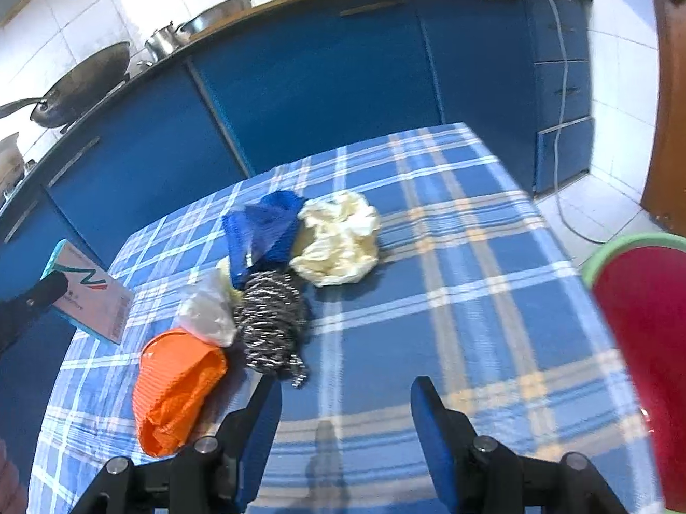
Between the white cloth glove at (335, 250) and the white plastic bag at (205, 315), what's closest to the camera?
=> That's the white plastic bag.
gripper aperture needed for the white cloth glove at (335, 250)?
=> 0.053 meters
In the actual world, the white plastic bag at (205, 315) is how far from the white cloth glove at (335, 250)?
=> ~0.088 meters
